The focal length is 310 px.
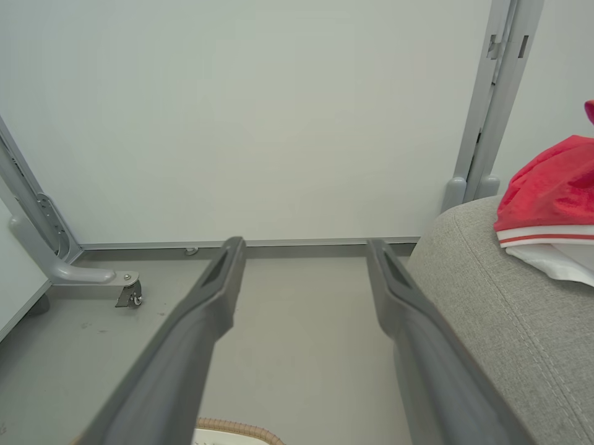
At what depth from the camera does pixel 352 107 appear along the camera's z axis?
575 millimetres

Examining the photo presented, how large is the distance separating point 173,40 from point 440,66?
1.553ft

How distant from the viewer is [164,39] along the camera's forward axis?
519 mm

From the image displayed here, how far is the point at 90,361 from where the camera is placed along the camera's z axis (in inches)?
23.99

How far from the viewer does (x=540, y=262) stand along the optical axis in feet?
0.861

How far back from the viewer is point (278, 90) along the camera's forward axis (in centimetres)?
56.3

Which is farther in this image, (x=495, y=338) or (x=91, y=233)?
(x=91, y=233)

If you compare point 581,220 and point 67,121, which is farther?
point 67,121

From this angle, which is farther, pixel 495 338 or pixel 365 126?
pixel 365 126

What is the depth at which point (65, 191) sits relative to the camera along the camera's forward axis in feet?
2.334

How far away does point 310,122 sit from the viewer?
595mm

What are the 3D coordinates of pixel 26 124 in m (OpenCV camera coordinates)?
(-0.577, -0.209, 0.617)

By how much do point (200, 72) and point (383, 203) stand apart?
46.4 cm

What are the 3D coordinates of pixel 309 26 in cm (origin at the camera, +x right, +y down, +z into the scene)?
(2.1, -33.1, 50.2)

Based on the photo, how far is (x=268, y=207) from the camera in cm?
71.3

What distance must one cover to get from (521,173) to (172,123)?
23.17 inches

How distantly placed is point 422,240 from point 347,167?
264mm

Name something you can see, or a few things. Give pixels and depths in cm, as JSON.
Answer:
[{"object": "seat", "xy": [518, 346], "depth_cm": 24.1}]
